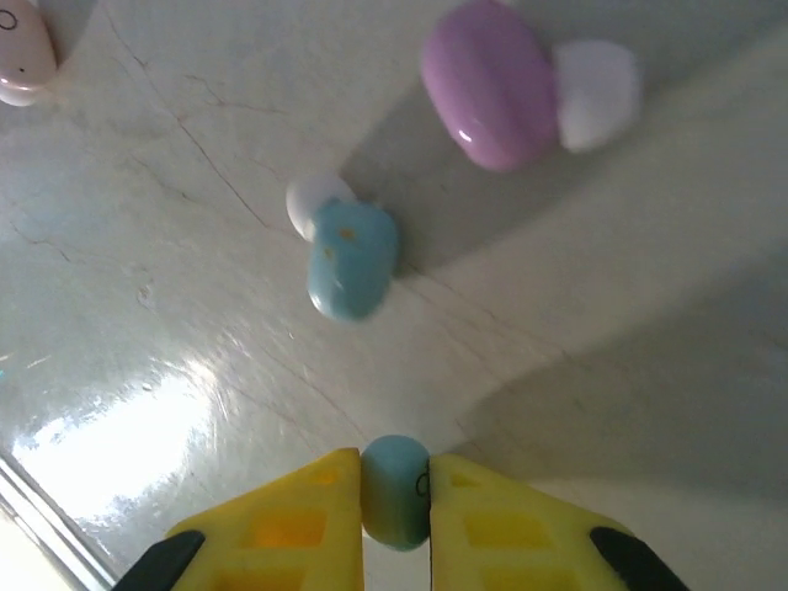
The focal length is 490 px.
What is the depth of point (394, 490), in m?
0.08
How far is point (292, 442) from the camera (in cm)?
12.4
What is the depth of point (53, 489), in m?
0.23
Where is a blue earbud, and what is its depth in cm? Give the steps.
Pixel: (394, 499)
Edges: (395, 435), (395, 549)
Apparent size = 549 - 435 = 114 px
Actual size: about 2.0 cm
Depth = focal length * actual size / apparent size = 490 * 2.0 / 114 = 8.6 cm
